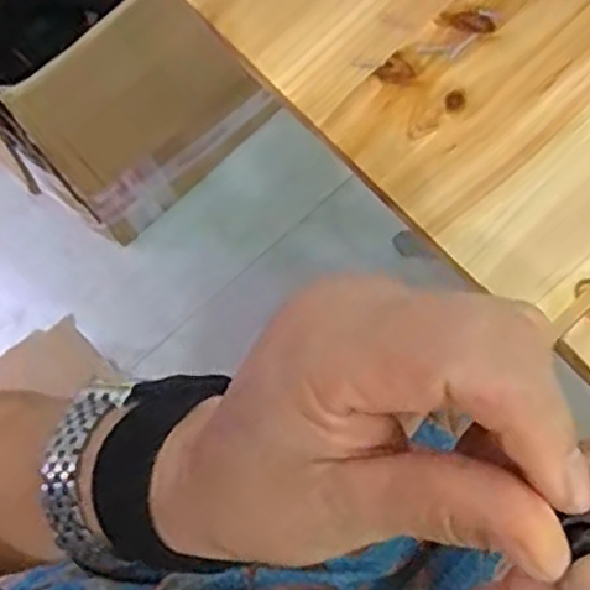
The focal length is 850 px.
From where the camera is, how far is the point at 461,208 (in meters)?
0.360

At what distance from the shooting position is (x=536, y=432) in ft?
0.572

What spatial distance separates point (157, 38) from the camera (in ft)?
3.000

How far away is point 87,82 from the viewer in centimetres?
89.8

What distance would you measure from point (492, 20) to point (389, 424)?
0.811ft

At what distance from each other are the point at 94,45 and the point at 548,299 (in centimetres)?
65.1

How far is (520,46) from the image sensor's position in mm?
380

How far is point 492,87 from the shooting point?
37.5 centimetres

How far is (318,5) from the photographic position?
0.398 m

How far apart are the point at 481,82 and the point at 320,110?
72 mm

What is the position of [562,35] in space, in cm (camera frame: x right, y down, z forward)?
(12.1, -11.7, 38.0)

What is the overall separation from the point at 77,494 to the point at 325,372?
0.114 m

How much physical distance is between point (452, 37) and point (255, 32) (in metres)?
0.088

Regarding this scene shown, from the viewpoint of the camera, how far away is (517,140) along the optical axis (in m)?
0.367

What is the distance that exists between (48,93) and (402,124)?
588 millimetres

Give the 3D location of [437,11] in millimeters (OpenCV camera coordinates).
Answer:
(65, -128, 389)

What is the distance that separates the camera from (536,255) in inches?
13.74

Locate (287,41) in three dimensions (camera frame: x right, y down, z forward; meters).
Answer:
(-0.002, -0.113, 0.393)
